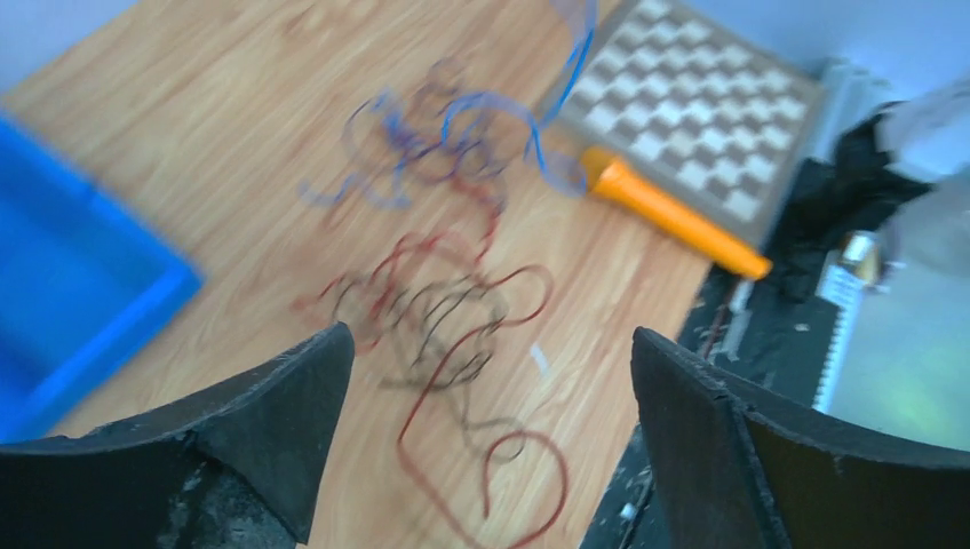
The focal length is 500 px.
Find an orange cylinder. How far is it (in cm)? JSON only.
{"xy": [618, 185], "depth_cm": 52.2}
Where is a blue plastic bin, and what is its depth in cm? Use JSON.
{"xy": [98, 285], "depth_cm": 43.6}
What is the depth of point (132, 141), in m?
0.493
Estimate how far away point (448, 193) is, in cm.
52.9
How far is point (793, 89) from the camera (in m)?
0.638
